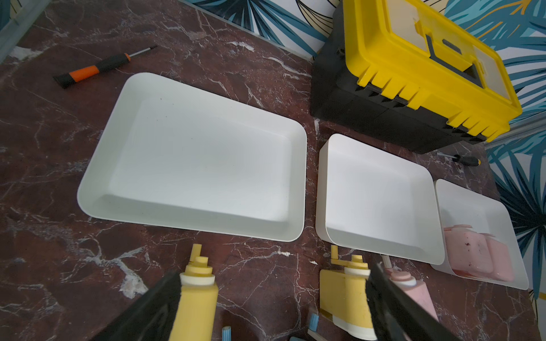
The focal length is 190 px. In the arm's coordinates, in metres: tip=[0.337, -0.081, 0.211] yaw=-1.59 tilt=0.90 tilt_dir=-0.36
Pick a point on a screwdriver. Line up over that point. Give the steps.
Screwdriver: pixel (116, 60)
Going straight down, the gripper lands at: (217, 258)
Offset right in the image ≈ -0.173 m
Offset up in the image ≈ 0.256 m
Image right, in the arm's axes = (cos(yaw), sin(yaw)) = (cos(-1.59), sin(-1.59)) = (-0.019, -1.000)
Image up, in the arm's axes = (-sin(yaw), cos(yaw)) = (1.000, -0.019)
Move = offset right × image right + offset up × image up = -0.173 × (-0.019, -1.000) + 0.256 × (1.000, -0.019) = (0.259, 0.168) m
Target = tip + move = (0.337, -0.081) + (0.259, 0.168) = (0.596, 0.087) m
Distance to move = √(0.259² + 0.168²) = 0.309 m
Lined up already (within 0.02 m)? 0.309 ≥ 0.02, so no
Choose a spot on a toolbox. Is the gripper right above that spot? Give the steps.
Toolbox: pixel (408, 81)
Going straight down, the gripper lands at: (217, 258)
Offset right in the image ≈ 0.227 m
Offset up in the image ≈ 0.227 m
Image right, in the arm's axes = (cos(yaw), sin(yaw)) = (cos(-1.59), sin(-1.59)) = (-0.019, -1.000)
Image up, in the arm's axes = (-sin(yaw), cos(yaw)) = (1.000, -0.019)
Move = offset right × image right + offset up × image up = 0.227 × (-0.019, -1.000) + 0.227 × (1.000, -0.019) = (0.223, -0.231) m
Target = tip + move = (0.337, -0.081) + (0.223, -0.231) = (0.560, -0.312) m
Distance to move = √(0.223² + (-0.231)²) = 0.321 m
Lined up (within 0.02 m)? 0.321 ≥ 0.02, so no
